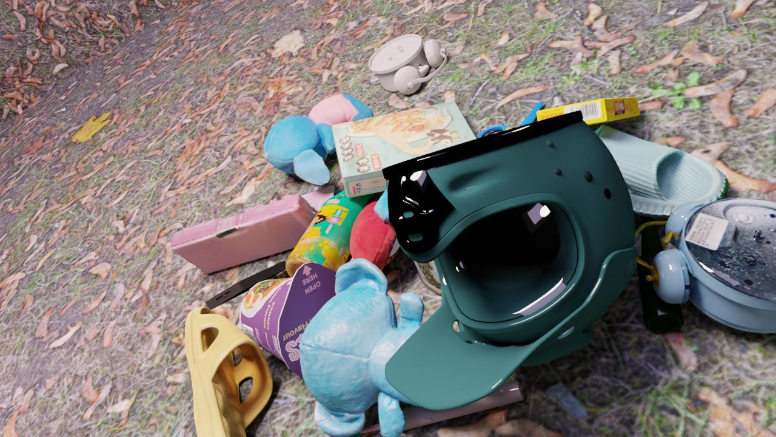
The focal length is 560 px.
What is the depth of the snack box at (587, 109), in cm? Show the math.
Opposite edges: (536, 120), (637, 102)
Real size ≈ 12.1 cm
Size in pixels = √((637 - 536)² + (120 - 102)²) = 103 px
Distance from the camera = focal length · real size / size in pixels = 560 · 12.1 / 103 = 65.8 cm
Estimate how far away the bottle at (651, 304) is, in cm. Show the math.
Opposite edges: (643, 229), (666, 333)
Real size ≈ 10.3 cm
Size in pixels = √((666 - 643)² + (333 - 229)²) = 107 px
Distance from the camera = focal length · real size / size in pixels = 560 · 10.3 / 107 = 53.9 cm
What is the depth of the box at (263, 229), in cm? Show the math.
Opposite edges: (171, 246), (333, 195)
Real size ≈ 26.2 cm
Size in pixels = √((333 - 171)² + (246 - 195)²) = 170 px
Distance from the camera = focal length · real size / size in pixels = 560 · 26.2 / 170 = 86.3 cm
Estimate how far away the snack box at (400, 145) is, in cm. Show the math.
Opposite edges: (338, 164), (475, 135)
Real size ≈ 20.1 cm
Size in pixels = √((475 - 338)² + (164 - 135)²) = 140 px
Distance from the camera = focal length · real size / size in pixels = 560 · 20.1 / 140 = 80.4 cm
